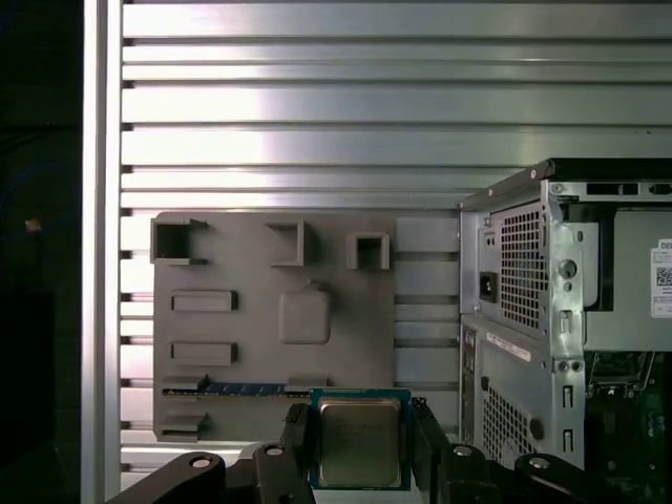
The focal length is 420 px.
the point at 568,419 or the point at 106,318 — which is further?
the point at 106,318

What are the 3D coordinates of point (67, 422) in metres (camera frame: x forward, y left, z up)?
(1.233, 0.808, -0.497)

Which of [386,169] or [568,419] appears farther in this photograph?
[386,169]

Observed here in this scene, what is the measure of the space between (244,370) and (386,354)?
0.426ft

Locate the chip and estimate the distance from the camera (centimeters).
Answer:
(359, 444), 14.6 centimeters

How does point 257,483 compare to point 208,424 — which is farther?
point 208,424

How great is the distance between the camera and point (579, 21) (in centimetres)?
37.9

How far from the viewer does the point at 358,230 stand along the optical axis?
0.375 metres

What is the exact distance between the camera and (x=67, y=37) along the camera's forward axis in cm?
124.8

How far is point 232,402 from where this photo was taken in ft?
1.232

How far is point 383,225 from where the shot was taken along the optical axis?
0.376 metres

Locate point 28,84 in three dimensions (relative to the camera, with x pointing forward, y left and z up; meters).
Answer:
(1.251, 0.937, 0.526)

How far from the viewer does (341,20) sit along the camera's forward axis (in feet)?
1.251

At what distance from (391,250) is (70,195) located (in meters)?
1.232

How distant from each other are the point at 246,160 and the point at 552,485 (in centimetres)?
34.8

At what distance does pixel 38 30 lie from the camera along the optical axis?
1251 mm

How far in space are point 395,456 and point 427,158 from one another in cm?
29.2

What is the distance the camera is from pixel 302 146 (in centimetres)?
38.2
